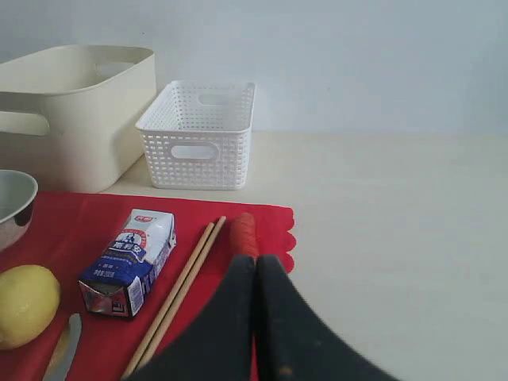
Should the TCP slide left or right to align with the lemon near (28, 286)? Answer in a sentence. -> For the lemon near (28, 286), it's left.
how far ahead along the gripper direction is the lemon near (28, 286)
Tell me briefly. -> About 164 mm.
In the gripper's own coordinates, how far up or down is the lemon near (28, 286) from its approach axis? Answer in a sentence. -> It's 118 mm down.
